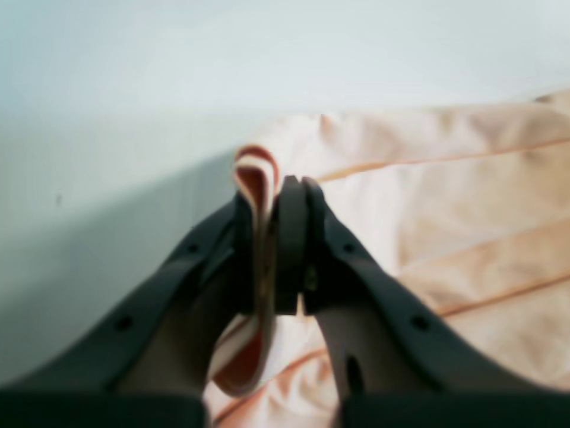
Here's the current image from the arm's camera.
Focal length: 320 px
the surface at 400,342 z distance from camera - 2.3 inches
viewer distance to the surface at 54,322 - 6.0 inches
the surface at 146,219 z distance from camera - 6.4 inches
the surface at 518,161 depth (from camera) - 7.6 inches
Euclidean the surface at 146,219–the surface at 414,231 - 5.5 inches
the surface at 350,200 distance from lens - 6.6 inches
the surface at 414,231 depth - 6.8 inches
